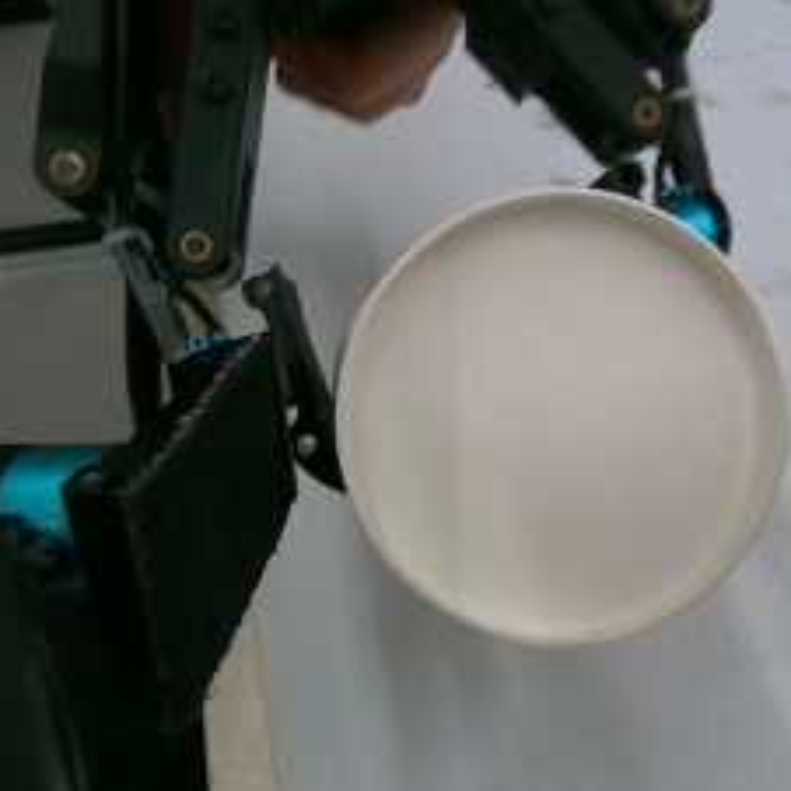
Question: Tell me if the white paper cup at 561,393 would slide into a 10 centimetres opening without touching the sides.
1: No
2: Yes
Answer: 2: Yes

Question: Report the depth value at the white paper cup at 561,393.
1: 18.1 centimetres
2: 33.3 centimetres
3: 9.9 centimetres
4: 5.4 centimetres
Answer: 3: 9.9 centimetres

